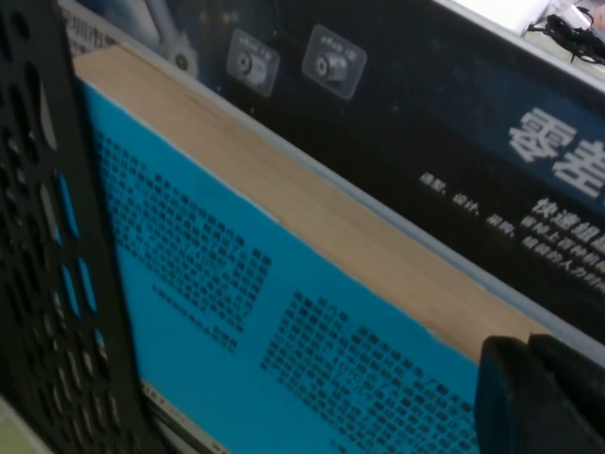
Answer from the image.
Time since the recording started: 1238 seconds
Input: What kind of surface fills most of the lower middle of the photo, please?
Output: A bright blue surface with dark printed text
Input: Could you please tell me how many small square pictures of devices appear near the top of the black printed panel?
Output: There are two small square pictures.
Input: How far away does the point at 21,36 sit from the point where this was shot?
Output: 16.0 cm
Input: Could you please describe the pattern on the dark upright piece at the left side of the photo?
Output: Rows of holes
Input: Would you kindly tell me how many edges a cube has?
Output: Twelve edges
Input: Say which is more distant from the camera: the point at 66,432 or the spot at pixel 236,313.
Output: The point at 66,432
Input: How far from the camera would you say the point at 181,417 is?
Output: 22.5 cm
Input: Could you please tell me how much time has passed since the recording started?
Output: It has been 1238 seconds since the recording started.
